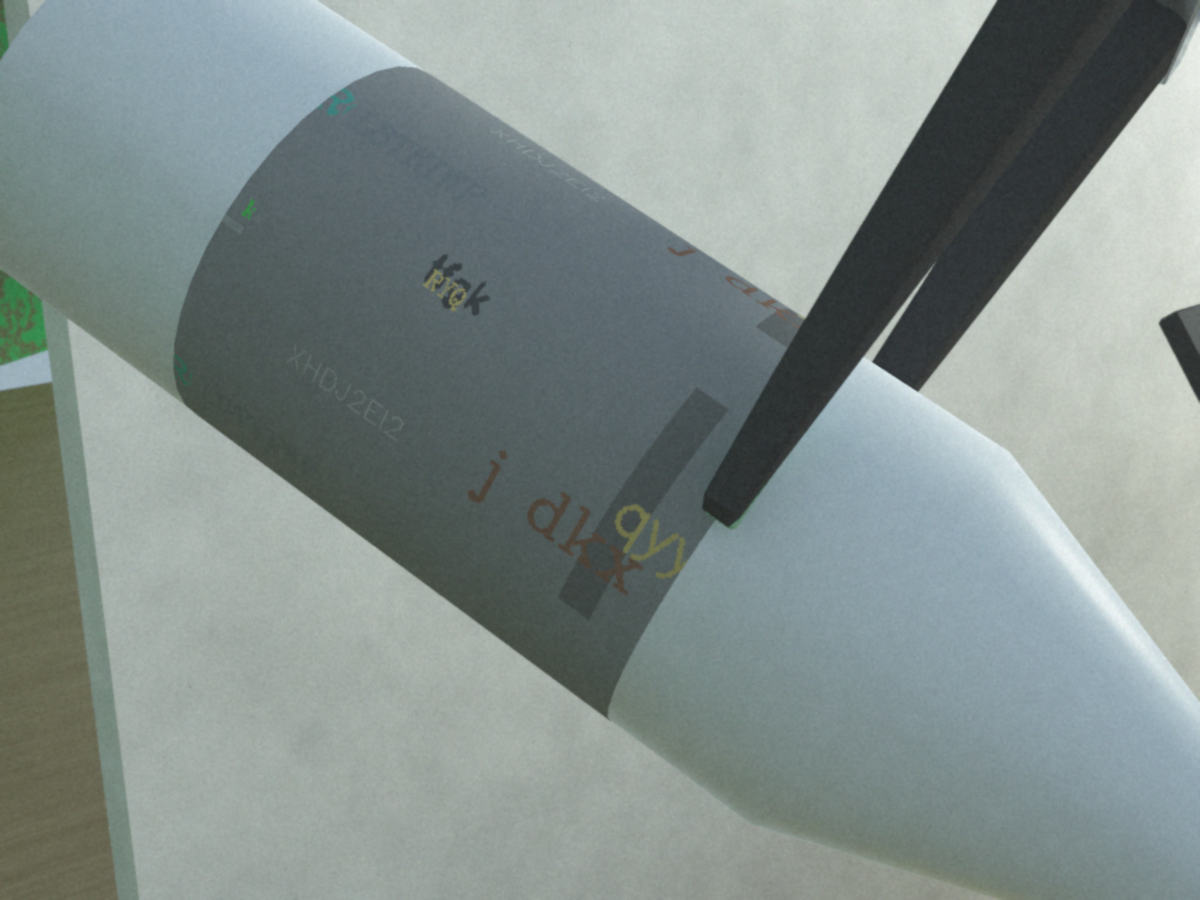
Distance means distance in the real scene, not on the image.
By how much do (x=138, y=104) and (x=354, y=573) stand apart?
33.2 centimetres

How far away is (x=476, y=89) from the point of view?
53.0cm

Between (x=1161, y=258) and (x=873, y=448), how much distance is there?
2.035ft

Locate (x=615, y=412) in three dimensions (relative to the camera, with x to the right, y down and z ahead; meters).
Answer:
(0.002, -0.005, 0.201)

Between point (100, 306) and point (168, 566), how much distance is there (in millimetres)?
282

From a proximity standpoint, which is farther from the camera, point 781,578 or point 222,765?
point 222,765

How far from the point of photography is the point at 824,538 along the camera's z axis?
0.639 ft

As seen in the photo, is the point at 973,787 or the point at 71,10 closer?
the point at 973,787

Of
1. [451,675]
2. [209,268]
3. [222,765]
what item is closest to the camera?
[209,268]

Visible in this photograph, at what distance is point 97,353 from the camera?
1.548ft

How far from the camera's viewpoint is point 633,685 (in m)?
0.206

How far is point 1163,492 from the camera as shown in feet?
2.655

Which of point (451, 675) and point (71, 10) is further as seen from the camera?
point (451, 675)

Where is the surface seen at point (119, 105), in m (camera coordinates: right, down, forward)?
(-0.063, -0.045, 0.218)

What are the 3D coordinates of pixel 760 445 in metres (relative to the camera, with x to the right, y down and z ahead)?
(0.018, -0.001, 0.186)

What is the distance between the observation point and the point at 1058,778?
0.195 metres

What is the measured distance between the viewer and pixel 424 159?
21.5 cm

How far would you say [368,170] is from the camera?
0.699ft

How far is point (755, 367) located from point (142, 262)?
0.082 meters

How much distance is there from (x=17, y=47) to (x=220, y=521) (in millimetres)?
295

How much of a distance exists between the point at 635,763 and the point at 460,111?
438 mm

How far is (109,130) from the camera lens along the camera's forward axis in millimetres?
218

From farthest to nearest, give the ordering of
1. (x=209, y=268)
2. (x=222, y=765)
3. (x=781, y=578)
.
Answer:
(x=222, y=765) → (x=209, y=268) → (x=781, y=578)
